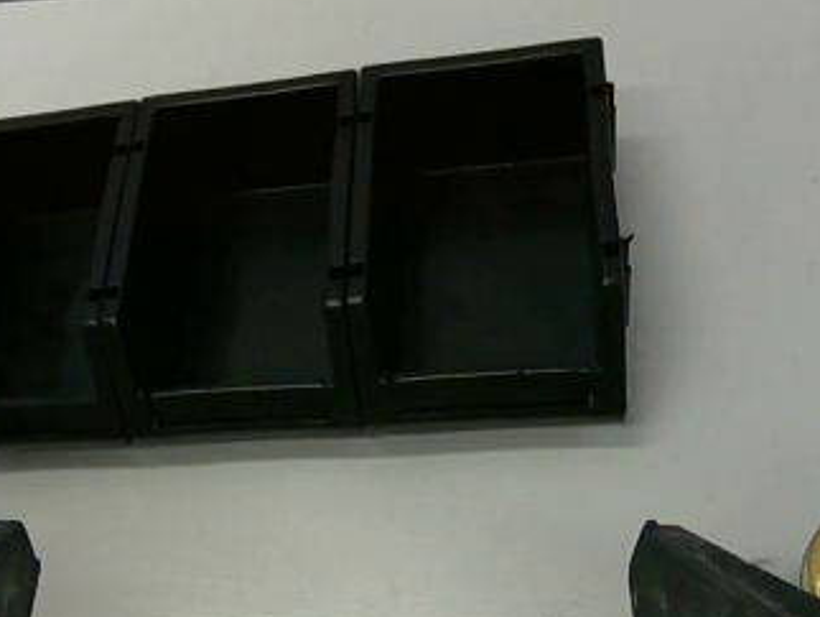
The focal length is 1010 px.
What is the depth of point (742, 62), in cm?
54.9
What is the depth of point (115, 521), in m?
0.521
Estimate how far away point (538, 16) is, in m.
0.600
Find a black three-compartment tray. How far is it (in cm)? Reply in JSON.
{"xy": [388, 243], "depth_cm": 50.7}
